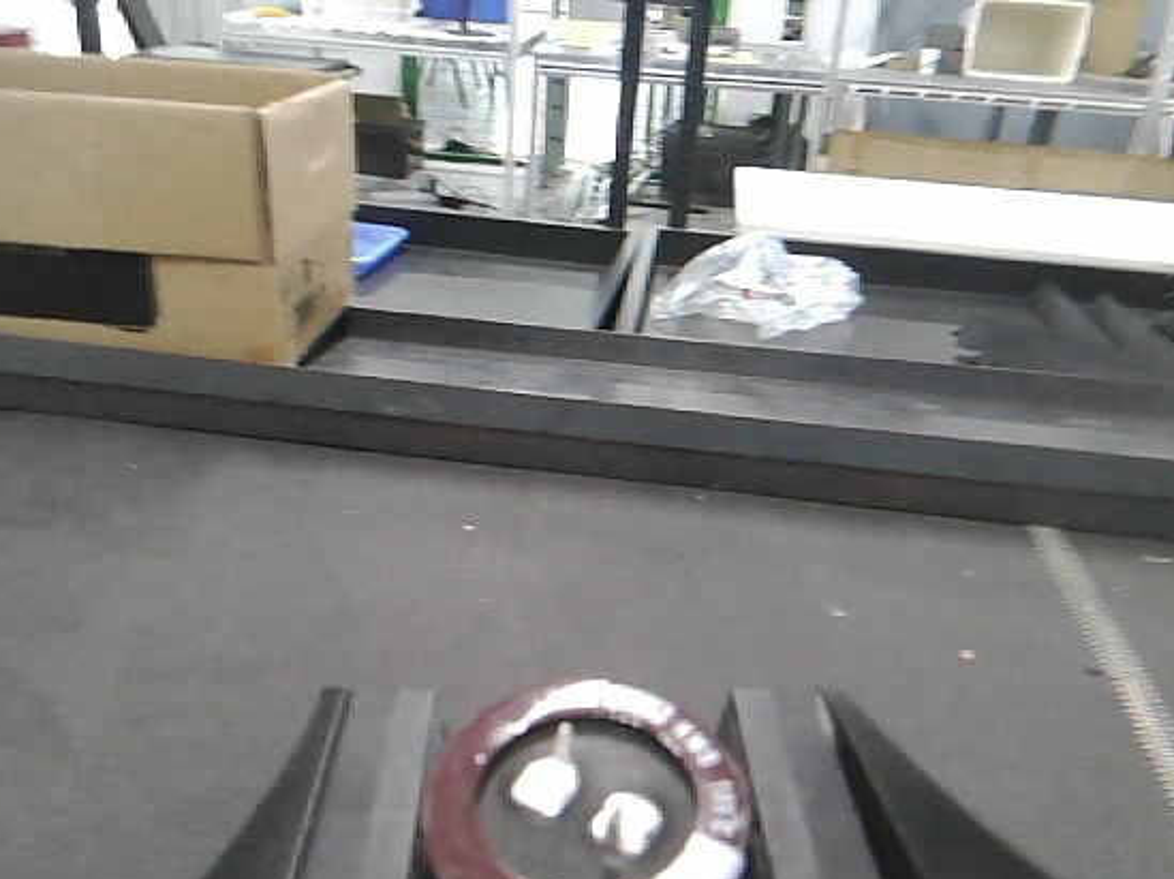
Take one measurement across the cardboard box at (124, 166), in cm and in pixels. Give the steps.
Physical span ≈ 29.3 cm
Opposite edges: (113, 345), (132, 59)
Span in the image = √((132 − 113)² + (345 − 59)²) = 287 px
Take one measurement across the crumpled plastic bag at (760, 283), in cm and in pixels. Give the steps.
Physical span ≈ 28.7 cm
Opposite edges: (680, 271), (860, 299)
Span in the image = √((860 − 680)² + (299 − 271)²) = 182 px
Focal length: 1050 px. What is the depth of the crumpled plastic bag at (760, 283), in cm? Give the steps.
Depth = focal length × physical span / span in the image = 1050 × 28.7 / 182 = 165.6 cm
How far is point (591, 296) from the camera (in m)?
1.71
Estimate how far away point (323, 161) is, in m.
1.07
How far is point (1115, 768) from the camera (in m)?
0.67
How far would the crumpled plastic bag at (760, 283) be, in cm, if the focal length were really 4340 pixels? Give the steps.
Depth = focal length × physical span / span in the image = 4340 × 28.7 / 182 = 684.4 cm
